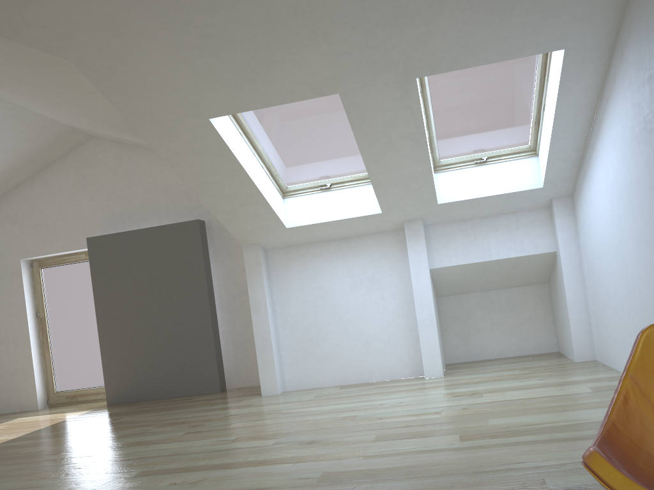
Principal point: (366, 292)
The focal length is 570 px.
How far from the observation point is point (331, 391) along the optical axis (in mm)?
6080

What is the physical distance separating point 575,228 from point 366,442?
3.47 meters

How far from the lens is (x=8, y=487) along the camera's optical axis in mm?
3746

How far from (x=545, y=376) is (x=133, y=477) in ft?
11.7

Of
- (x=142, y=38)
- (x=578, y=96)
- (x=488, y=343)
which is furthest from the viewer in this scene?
(x=488, y=343)

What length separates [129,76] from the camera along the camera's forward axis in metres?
3.98

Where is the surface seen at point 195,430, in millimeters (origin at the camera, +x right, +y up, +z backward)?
(-1466, -1192, -4856)

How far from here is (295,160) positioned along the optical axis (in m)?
5.65

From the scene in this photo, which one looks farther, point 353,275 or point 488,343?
point 488,343

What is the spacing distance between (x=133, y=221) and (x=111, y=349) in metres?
1.76

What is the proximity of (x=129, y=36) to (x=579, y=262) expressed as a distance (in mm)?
4524

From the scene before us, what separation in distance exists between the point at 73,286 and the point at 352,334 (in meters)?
4.46

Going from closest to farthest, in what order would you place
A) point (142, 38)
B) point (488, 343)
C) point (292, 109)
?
1. point (142, 38)
2. point (292, 109)
3. point (488, 343)

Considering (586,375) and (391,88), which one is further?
(586,375)

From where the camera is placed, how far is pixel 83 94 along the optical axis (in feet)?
16.0

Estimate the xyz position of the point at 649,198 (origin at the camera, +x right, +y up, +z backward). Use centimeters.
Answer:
(187, 62, -374)

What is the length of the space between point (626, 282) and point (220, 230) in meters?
5.11

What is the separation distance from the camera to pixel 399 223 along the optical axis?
619 centimetres

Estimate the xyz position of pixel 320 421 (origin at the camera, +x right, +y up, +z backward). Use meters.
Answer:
(-0.36, -1.04, -4.55)

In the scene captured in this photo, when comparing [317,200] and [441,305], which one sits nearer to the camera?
[317,200]

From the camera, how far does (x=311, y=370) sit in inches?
255

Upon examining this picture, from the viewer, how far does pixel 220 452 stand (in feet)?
12.9

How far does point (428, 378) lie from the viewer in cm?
610
